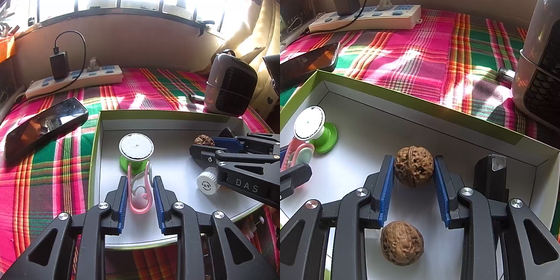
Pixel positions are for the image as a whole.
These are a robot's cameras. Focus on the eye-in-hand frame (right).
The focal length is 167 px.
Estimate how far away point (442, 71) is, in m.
0.194
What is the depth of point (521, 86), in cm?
12.9
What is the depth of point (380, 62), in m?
0.208
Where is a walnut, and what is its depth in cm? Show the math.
Location: (413, 166)
Opposite edges: (412, 145), (415, 187)
Size in the image = sqrt((415 - 412)^2 + (187 - 145)^2) = 42 px
Actual size: about 2.9 cm
Depth = focal length * actual size / size in the image = 167 * 2.9 / 42 = 11.5 cm
